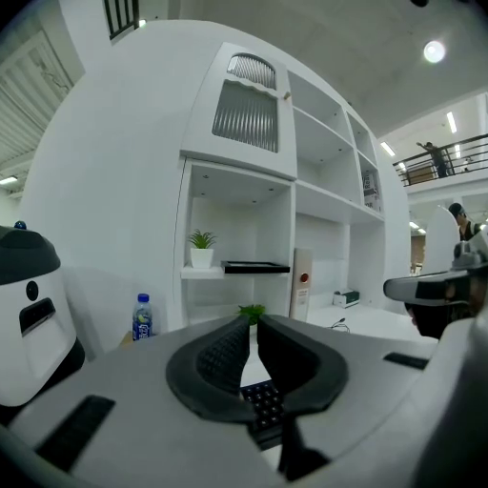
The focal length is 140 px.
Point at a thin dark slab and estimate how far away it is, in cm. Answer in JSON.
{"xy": [256, 268], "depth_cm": 30.8}
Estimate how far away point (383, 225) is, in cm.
65.7
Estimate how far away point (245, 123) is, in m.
0.314
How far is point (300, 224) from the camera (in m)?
0.735
